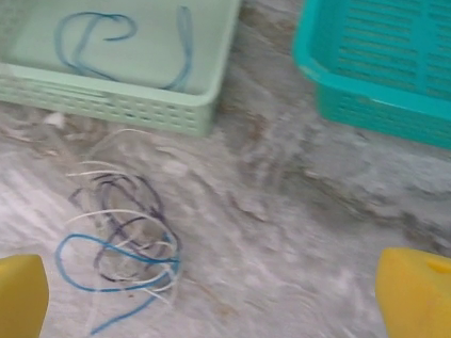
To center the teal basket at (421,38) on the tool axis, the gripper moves 23.5 centimetres to the right and 4.7 centimetres down.
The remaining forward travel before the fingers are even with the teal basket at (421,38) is 37.2 centimetres.
